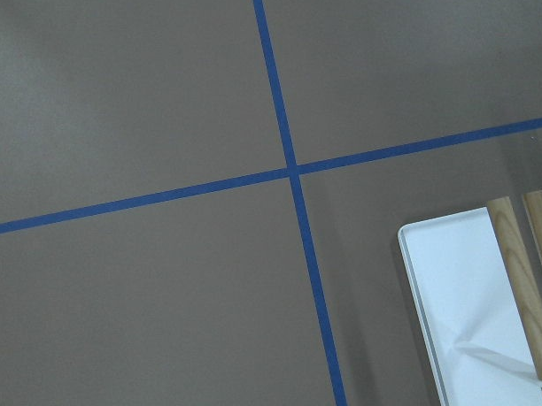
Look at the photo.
sensor-to-point at [161, 275] distance (inches) ... 15.8
sensor-to-point at [5, 111] distance (inches) ... 17.0
sensor-to-point at [339, 103] distance (inches) ... 16.7
sensor-to-point at [314, 237] distance (inches) ... 15.9
sensor-to-point at [368, 168] distance (inches) ... 16.2
sensor-to-point at [465, 31] distance (inches) ... 17.0
distance from camera to the point at [368, 13] (inches) ... 17.3
